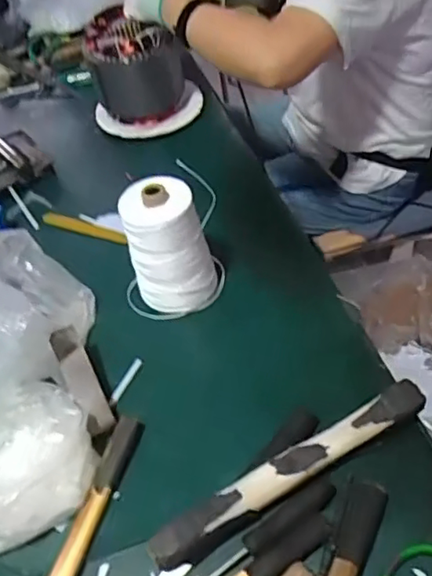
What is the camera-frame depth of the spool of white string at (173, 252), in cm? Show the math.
Edge pixels: (148, 177), (186, 313)
Physical size across the line of sight ≈ 18.2 cm
Size in pixels = √((186 − 148)² + (313 − 177)²) = 141 px
Focal length ≈ 590 px
Distance = focal length × physical size / size in pixels = 590 × 18.2 / 141 = 76.2 cm
